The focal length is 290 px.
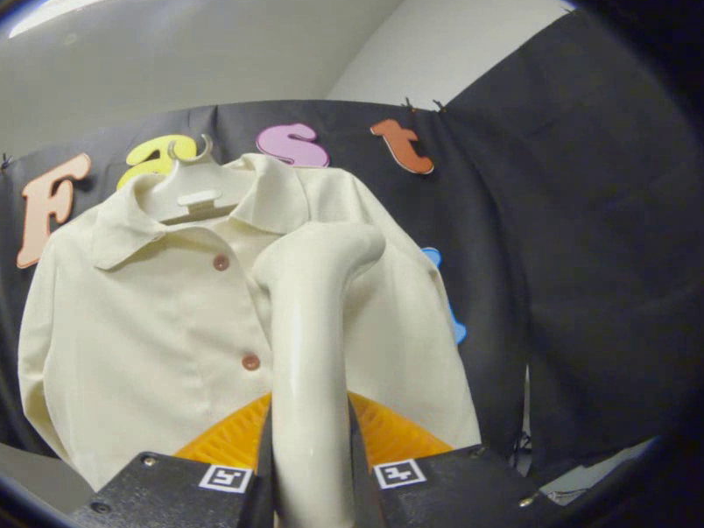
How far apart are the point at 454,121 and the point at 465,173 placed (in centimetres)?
37.6

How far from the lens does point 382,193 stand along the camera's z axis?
31.48 inches

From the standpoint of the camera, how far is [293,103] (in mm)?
867

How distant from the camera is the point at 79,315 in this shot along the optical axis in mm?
158

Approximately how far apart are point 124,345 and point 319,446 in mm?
187

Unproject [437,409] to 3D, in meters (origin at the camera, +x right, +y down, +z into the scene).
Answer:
(0.081, 0.146, 0.217)

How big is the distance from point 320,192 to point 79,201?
0.67 metres

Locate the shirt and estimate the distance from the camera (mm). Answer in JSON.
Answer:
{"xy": [142, 322], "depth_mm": 181}

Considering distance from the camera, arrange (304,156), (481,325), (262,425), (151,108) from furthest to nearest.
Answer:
(151,108) → (304,156) → (481,325) → (262,425)

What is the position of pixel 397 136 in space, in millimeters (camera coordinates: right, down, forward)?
(179, -525, 932)

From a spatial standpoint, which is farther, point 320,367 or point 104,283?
point 104,283

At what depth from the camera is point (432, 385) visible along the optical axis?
8.98 inches

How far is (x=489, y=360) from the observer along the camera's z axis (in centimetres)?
65.1

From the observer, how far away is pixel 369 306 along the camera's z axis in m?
0.25

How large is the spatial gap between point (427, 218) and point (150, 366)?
30.80 inches

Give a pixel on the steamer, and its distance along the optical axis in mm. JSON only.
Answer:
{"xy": [308, 365], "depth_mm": 110}

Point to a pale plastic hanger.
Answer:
(194, 190)

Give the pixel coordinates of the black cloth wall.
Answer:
(589,242)

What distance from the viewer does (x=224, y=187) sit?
264 millimetres

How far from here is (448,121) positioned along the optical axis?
1029mm

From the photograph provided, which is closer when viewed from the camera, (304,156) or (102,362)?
(102,362)
